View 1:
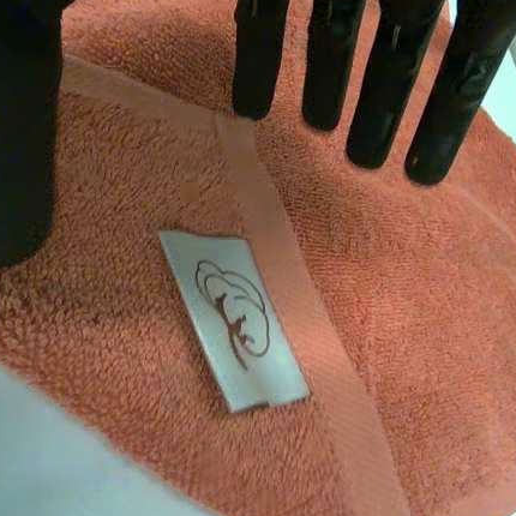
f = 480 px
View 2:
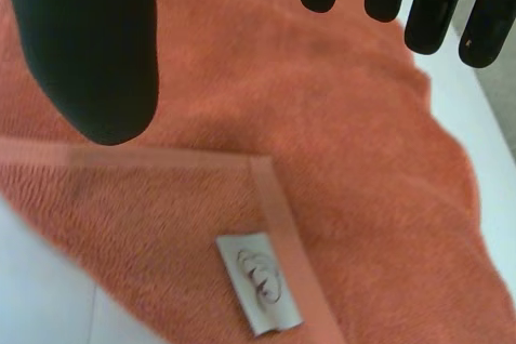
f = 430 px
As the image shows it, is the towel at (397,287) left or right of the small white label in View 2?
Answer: Right
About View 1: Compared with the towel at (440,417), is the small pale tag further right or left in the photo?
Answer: Left
